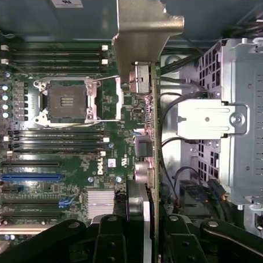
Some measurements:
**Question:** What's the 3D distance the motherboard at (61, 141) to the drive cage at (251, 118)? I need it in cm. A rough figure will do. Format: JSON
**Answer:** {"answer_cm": 27}

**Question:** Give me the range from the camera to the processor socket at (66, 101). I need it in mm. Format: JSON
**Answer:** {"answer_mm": 346}

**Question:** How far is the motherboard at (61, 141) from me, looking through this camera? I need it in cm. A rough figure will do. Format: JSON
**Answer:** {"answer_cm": 35}

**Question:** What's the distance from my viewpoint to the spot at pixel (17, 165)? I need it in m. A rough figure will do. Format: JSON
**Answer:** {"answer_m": 0.35}

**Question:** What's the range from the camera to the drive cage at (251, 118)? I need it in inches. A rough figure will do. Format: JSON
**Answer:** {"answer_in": 11}

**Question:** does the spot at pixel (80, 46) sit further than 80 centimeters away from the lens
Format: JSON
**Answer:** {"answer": false}

